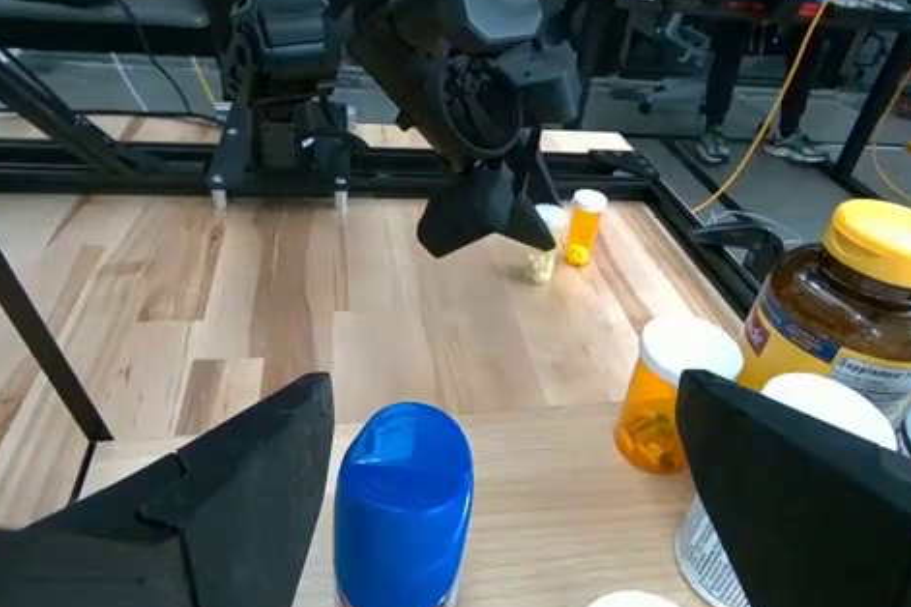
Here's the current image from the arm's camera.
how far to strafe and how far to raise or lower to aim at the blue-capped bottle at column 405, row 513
Move the gripper 24 millimeters to the left and 61 millimeters down.
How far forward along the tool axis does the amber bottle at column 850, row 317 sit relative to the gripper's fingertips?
Roughly 132 millimeters ahead of the tips.
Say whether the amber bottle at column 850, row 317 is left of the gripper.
No
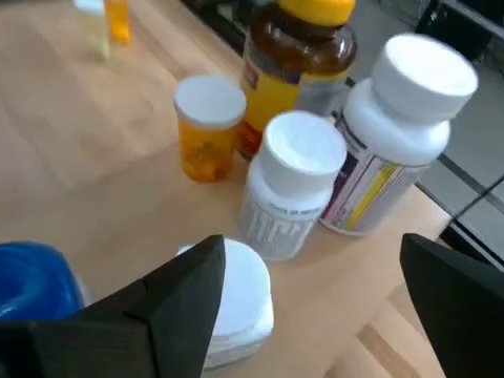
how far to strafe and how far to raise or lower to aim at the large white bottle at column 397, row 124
Move the gripper 49 millimeters to the right and 24 millimeters up.
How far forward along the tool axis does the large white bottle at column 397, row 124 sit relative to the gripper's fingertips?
Roughly 87 millimeters ahead of the tips.
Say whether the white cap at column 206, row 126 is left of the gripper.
Yes
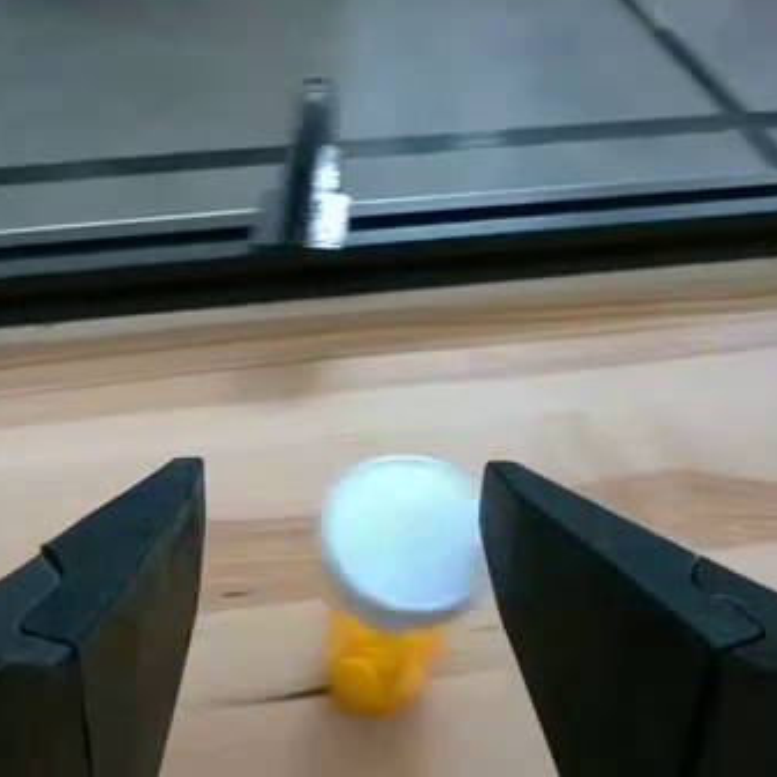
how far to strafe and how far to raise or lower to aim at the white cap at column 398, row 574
Move the gripper 6 millimeters to the right and 9 millimeters down.
